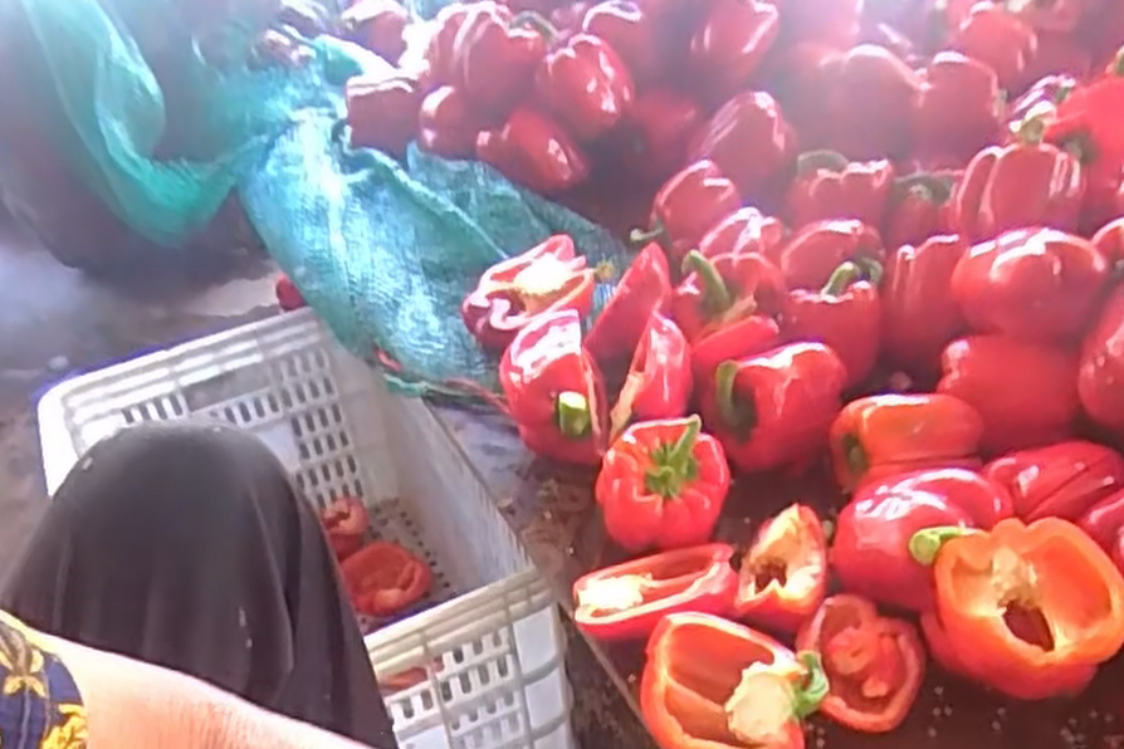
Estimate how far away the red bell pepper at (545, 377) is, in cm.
68.3
